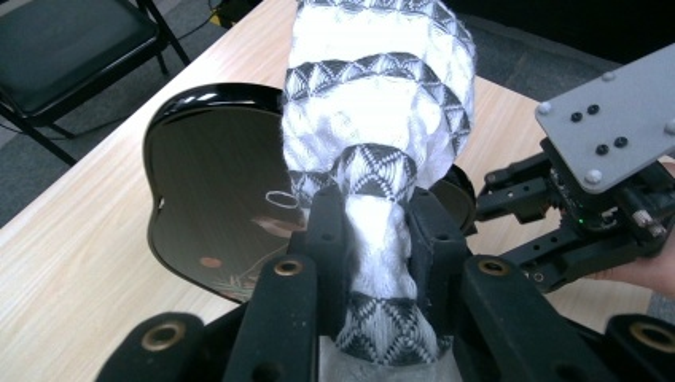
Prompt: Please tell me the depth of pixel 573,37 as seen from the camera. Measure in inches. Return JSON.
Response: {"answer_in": 43.2}

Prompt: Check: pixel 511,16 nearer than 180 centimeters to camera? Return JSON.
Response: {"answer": true}

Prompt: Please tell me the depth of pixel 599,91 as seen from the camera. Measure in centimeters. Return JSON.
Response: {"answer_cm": 16.8}

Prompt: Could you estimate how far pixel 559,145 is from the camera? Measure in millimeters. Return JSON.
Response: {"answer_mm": 170}

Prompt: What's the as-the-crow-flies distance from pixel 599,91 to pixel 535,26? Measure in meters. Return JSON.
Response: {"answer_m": 1.220}

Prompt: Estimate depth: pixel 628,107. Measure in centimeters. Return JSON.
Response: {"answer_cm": 15.9}

